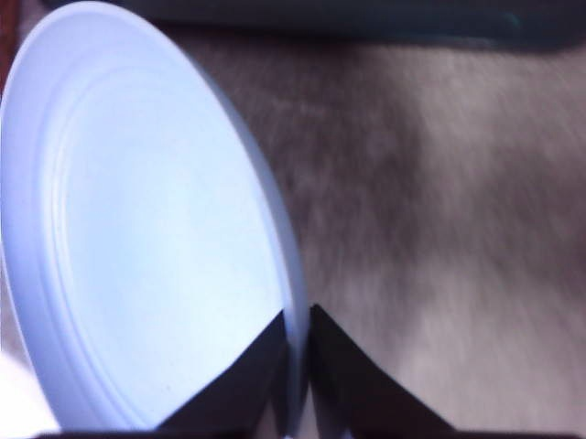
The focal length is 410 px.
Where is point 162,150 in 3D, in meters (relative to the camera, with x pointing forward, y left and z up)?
(0.149, 0.050, 0.025)

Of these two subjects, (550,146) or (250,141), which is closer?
(250,141)

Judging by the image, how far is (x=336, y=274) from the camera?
156 millimetres

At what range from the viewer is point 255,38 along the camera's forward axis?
0.534 ft

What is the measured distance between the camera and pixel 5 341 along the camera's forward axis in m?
0.290

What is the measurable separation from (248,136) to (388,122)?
0.064 m

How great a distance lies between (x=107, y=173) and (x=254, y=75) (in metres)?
0.076

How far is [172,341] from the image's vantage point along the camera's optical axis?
0.557ft

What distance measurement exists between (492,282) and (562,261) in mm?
20

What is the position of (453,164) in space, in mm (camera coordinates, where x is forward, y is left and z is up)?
(131, -48, 17)

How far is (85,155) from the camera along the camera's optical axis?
184 mm

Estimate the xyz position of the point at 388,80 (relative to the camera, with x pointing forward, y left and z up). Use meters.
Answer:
(0.139, -0.029, 0.046)

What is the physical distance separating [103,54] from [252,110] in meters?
0.055

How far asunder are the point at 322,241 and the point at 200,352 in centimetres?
6.2

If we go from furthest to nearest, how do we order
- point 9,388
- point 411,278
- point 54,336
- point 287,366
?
point 9,388, point 54,336, point 411,278, point 287,366

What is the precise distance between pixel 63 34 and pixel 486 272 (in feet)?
0.532

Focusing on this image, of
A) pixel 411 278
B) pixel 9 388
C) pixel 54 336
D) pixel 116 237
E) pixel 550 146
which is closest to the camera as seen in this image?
pixel 550 146

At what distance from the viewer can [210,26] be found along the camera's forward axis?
0.168m

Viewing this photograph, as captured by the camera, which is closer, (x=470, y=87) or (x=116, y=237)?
(x=470, y=87)

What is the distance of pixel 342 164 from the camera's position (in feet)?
0.492

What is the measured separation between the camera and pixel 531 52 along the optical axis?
11.8 cm

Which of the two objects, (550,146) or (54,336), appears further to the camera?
(54,336)

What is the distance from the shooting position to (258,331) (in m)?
0.130
